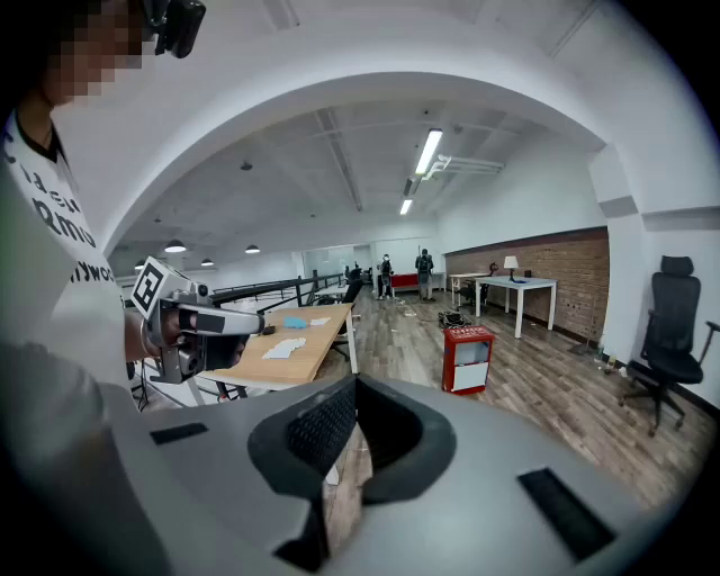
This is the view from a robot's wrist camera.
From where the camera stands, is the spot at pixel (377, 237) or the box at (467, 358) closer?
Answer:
The box at (467, 358).
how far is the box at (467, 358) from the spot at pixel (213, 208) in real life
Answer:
~6.47 meters.
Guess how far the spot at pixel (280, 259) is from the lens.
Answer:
~5.48 meters.
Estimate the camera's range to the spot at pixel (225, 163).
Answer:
~2.36 meters.
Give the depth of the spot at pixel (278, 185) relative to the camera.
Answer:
~3.63 meters.
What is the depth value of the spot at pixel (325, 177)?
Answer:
~3.66 meters.
